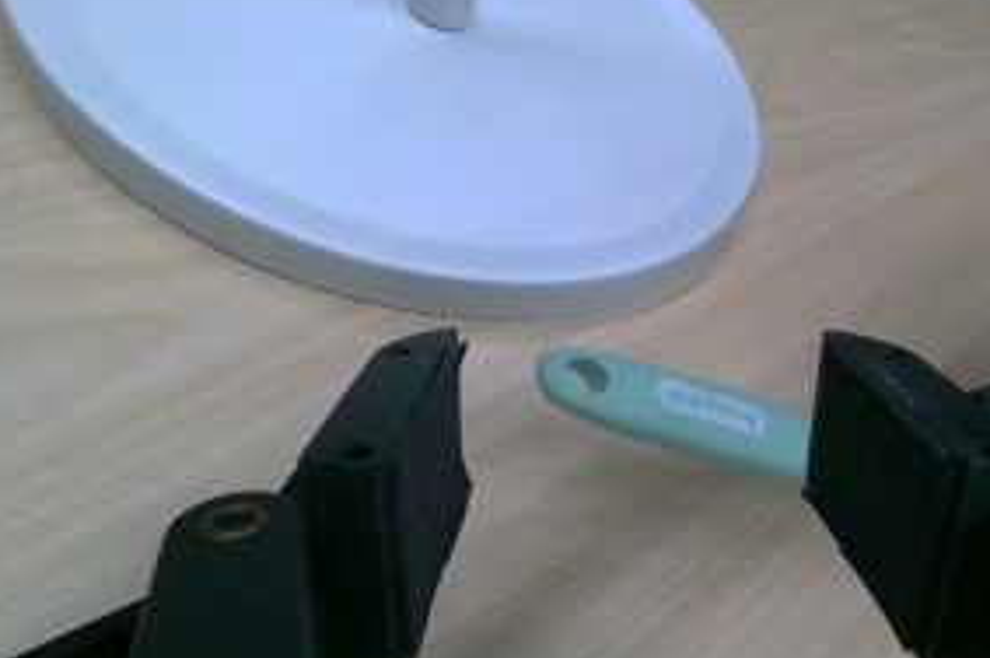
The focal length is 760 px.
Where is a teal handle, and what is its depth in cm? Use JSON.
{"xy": [638, 400], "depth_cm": 13.7}
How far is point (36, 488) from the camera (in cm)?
12.4
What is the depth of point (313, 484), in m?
0.075
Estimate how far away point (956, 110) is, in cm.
34.1
